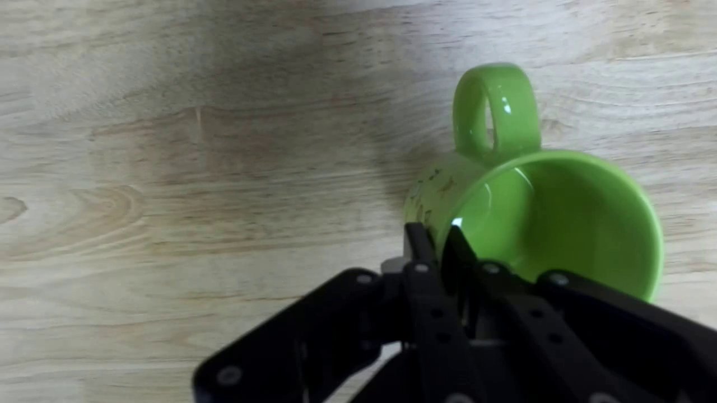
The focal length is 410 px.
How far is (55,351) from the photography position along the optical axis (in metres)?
0.335

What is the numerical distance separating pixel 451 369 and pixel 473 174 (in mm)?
98

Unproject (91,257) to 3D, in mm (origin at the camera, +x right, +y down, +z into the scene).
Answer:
(-210, 43, 322)

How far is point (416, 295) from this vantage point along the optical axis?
0.353ft

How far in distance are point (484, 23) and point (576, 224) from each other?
0.158m

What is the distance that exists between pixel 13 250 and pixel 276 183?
22.0cm

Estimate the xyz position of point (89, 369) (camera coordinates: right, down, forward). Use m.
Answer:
(-0.221, 0.135, 0.335)

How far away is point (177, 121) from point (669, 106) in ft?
1.133

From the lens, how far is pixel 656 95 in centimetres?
27.8

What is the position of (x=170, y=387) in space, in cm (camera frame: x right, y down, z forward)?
(-15.3, 14.8, 33.2)

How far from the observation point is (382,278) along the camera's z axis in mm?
122

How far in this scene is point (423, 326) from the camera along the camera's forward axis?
0.093 m

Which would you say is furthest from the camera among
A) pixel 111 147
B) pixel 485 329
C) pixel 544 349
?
pixel 111 147

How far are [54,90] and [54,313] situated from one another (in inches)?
6.90

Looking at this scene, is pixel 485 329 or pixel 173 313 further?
pixel 173 313

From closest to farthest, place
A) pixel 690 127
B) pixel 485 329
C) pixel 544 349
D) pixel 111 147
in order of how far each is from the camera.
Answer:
pixel 544 349 < pixel 485 329 < pixel 690 127 < pixel 111 147

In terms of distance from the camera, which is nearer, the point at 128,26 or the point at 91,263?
the point at 128,26

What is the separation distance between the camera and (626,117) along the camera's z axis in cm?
28.1

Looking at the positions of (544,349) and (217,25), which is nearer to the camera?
(544,349)

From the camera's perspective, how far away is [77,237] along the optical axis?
0.320 meters

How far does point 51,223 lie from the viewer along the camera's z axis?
12.61 inches

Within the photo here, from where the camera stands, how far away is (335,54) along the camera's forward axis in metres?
0.289

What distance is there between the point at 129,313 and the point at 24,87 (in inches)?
7.42
